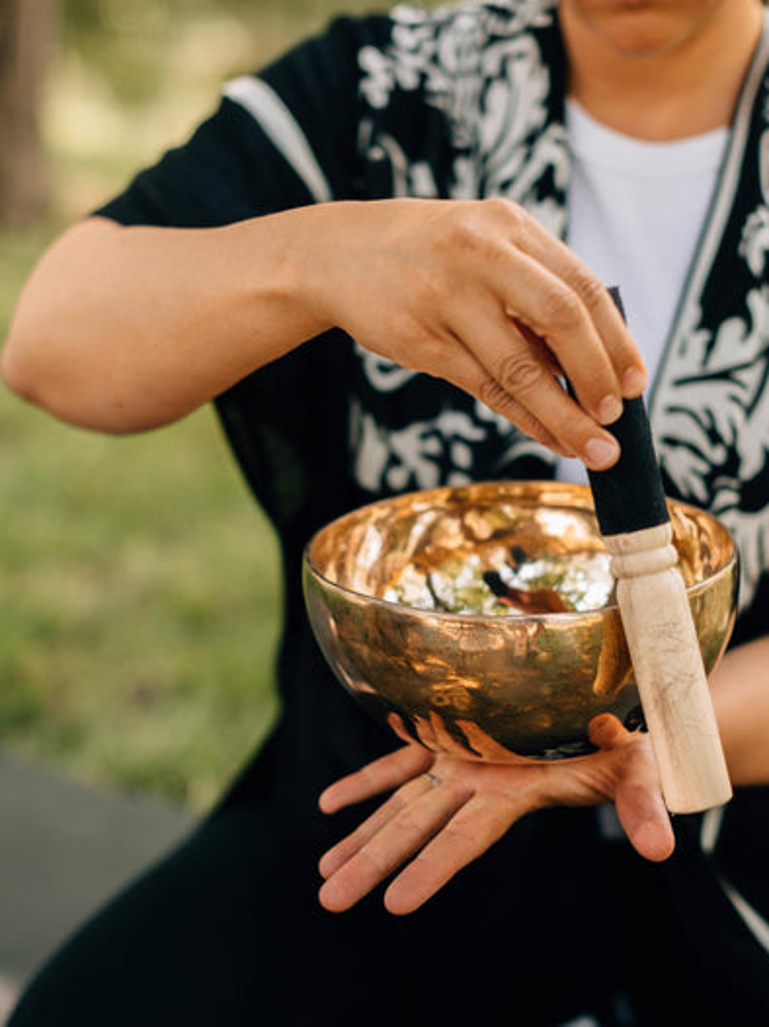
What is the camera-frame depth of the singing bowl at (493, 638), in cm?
68.8
